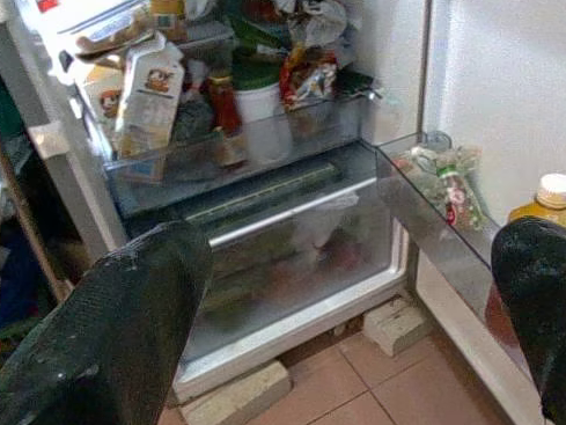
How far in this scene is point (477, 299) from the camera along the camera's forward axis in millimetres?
513

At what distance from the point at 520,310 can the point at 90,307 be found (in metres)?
0.07

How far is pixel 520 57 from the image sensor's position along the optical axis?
49.8 centimetres

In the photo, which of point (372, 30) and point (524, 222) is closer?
point (524, 222)

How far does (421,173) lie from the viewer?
0.61 metres

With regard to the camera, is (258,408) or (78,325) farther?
(258,408)

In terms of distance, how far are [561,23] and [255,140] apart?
18.80 inches

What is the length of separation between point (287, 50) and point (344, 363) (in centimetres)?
59.2

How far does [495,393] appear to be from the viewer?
777 millimetres

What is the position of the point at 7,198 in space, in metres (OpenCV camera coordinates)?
(-0.397, -0.020, 0.715)

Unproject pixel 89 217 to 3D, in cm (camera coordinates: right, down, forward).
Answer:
(-23.5, 0.6, 59.7)

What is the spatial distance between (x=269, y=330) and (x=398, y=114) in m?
0.45

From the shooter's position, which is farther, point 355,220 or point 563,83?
point 355,220

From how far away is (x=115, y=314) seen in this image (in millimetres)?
67

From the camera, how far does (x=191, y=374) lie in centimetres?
82.2

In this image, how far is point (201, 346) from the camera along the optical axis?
836 millimetres

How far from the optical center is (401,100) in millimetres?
740
